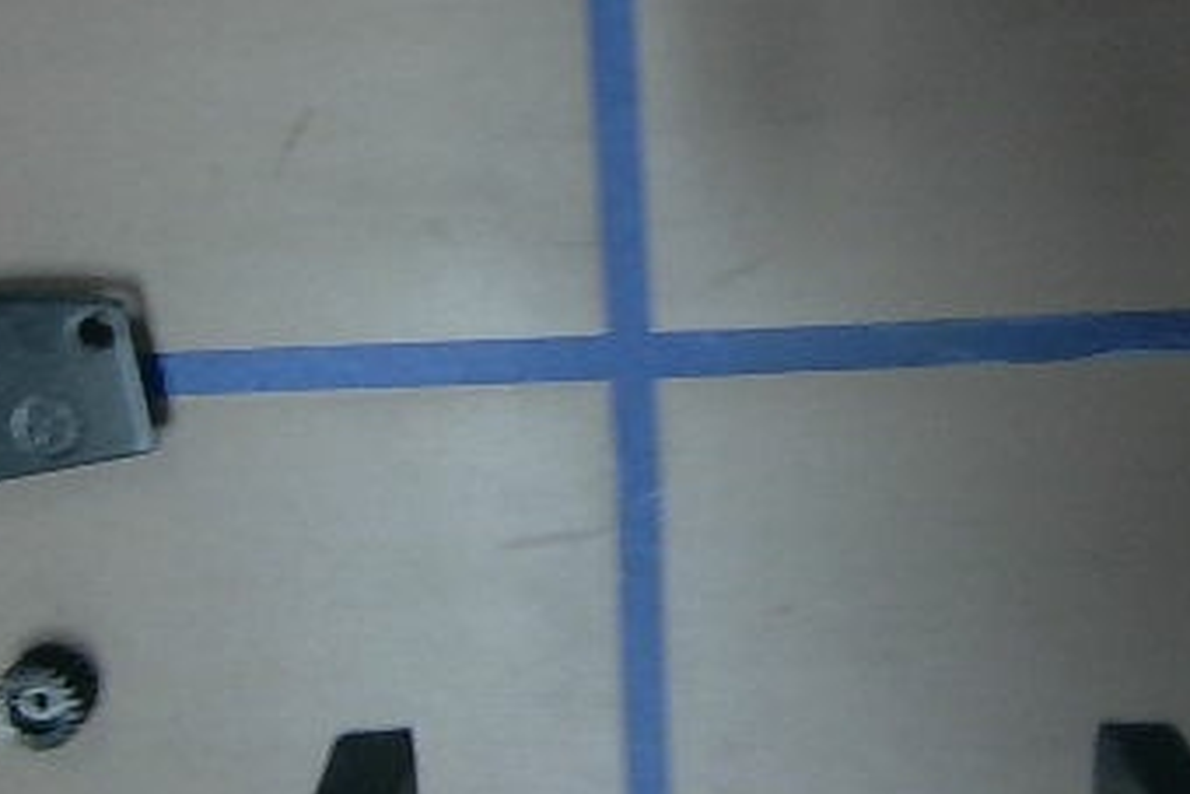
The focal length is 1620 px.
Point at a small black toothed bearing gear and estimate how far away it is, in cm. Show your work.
Position in the image: (43, 694)
Edges: (13, 665), (77, 729)
Apparent size = √((77 - 13)² + (729 - 665)²) = 91 px
Actual size ≈ 2.0 cm
Depth = focal length × actual size / apparent size = 1620 × 2.0 / 91 = 35.6 cm
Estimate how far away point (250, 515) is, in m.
0.362
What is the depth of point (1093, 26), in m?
0.328
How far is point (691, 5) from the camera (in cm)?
33.4
